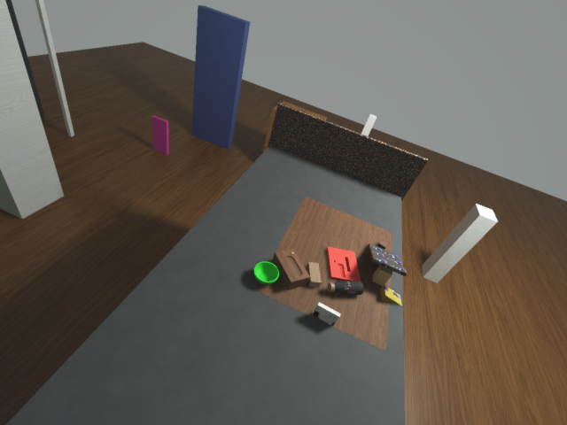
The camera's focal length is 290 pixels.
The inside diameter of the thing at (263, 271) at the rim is 0.076 meters.
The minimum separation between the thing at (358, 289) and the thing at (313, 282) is 0.026 meters.
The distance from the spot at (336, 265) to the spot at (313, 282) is 0.146 meters.
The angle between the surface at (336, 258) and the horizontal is 1°.
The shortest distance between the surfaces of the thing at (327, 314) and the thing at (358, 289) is 0.088 meters.
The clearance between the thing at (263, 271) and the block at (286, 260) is 0.012 meters.
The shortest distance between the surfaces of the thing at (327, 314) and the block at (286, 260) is 0.094 meters.
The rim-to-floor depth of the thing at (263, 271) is 0.030 meters.
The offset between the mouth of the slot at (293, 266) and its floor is 0.005 meters.
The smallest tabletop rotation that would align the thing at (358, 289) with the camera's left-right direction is 8°.
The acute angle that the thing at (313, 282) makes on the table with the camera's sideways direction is 89°.
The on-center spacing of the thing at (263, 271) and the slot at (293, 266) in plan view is 0.091 meters.
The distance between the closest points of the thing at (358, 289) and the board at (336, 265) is 0.015 meters.
